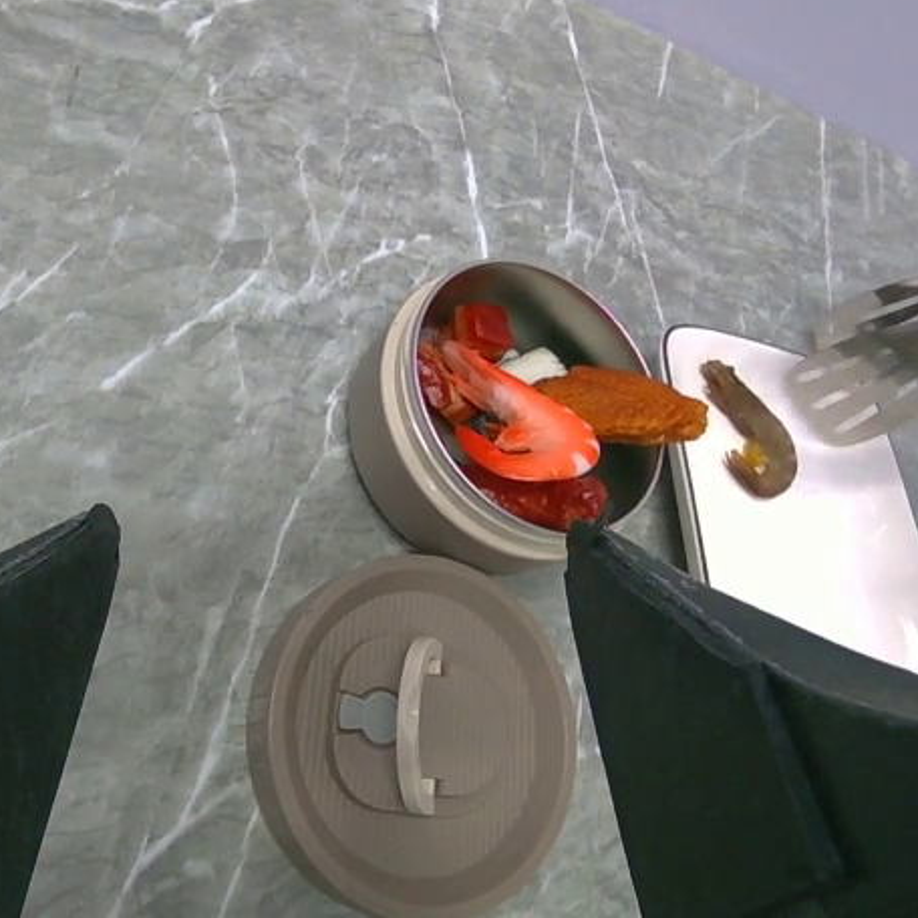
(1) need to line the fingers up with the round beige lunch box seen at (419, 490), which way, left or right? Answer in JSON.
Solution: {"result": "right"}
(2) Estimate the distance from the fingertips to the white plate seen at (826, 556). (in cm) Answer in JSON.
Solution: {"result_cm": 33.4}
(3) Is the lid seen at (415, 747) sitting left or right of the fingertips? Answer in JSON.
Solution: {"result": "right"}
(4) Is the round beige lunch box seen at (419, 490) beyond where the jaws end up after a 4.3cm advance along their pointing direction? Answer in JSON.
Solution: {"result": true}
